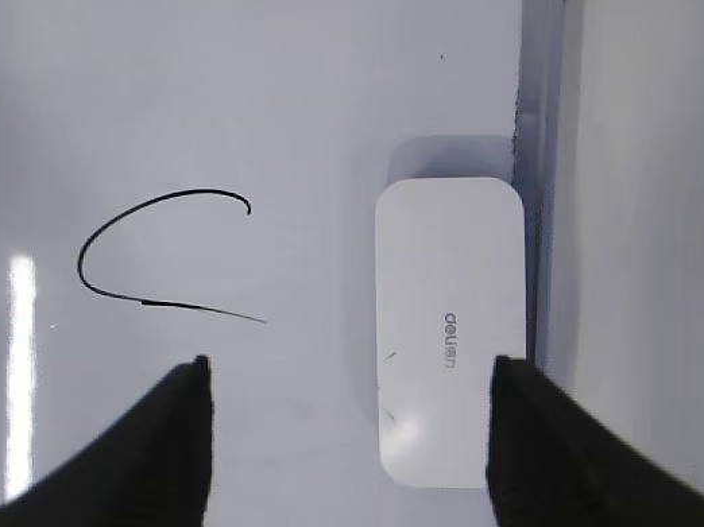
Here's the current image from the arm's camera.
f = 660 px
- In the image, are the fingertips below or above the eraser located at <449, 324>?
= below
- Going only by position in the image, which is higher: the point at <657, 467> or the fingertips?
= the fingertips
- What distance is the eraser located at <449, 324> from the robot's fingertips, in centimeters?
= 15.6
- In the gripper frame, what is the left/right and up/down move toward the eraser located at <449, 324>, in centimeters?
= 4.4 right, 6.1 down
